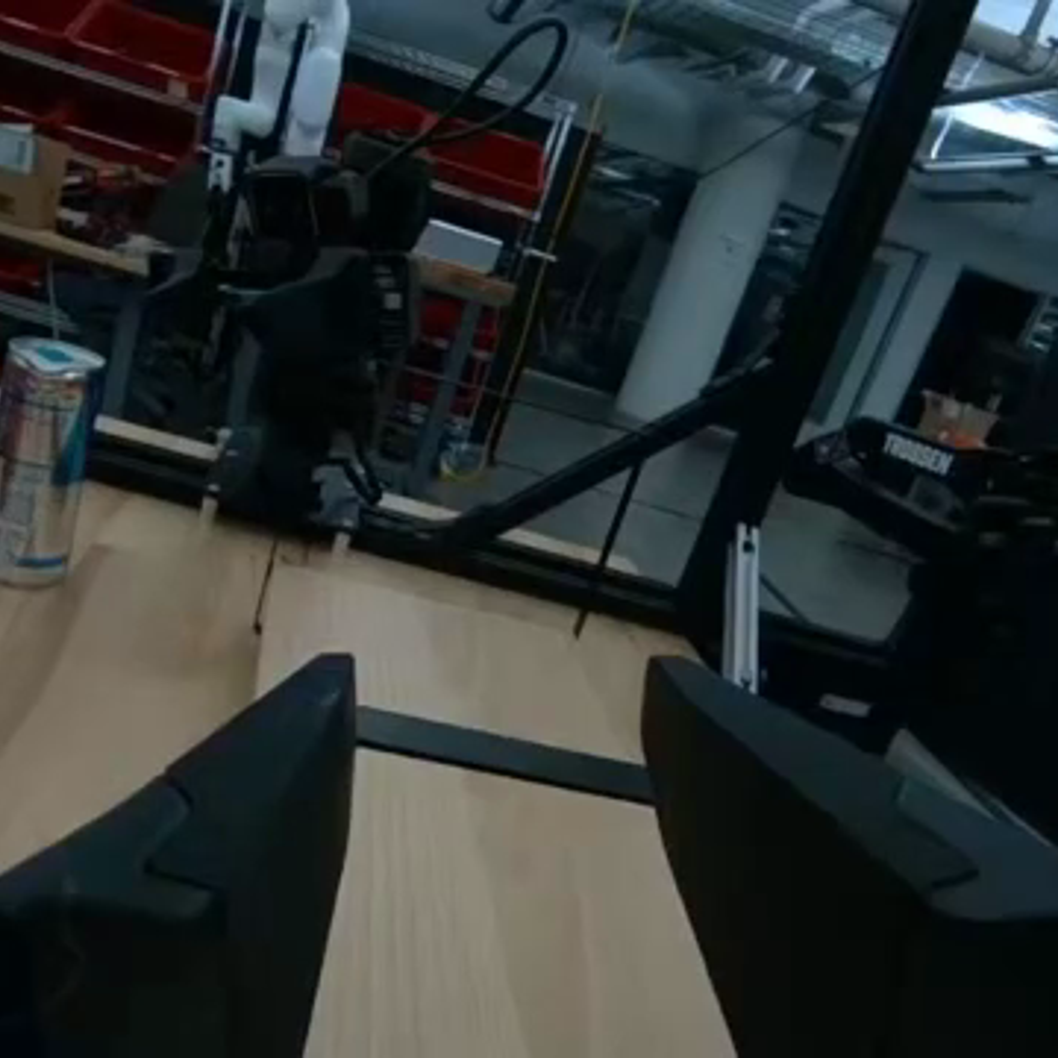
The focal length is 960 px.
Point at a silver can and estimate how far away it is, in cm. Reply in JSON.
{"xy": [51, 371], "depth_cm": 51.5}
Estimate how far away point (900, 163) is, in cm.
74.5
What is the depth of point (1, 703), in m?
0.443
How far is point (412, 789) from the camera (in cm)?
39.5
